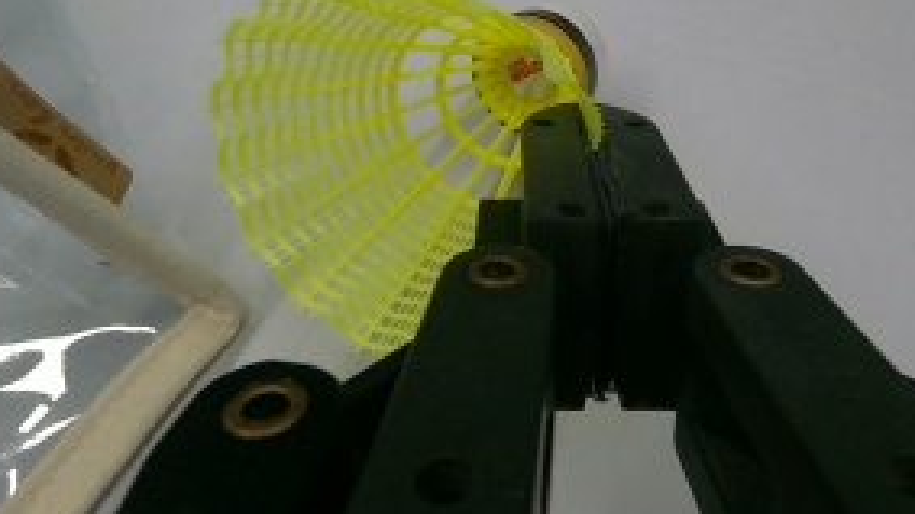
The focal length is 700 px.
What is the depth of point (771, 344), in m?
0.062
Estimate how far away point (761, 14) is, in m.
0.184
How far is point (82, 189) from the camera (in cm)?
11.4
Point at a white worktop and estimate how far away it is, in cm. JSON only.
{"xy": [900, 21], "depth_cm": 18.1}
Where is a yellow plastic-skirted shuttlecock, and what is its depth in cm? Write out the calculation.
Location: (370, 143)
Edge pixels: (255, 246), (489, 5)
Size in the image = √((489 − 255)² + (246 − 5)²) = 336 px
Real size ≈ 6.5 cm
Distance from the camera = focal length × real size ÷ size in the image = 700 × 6.5 ÷ 336 = 13.5 cm
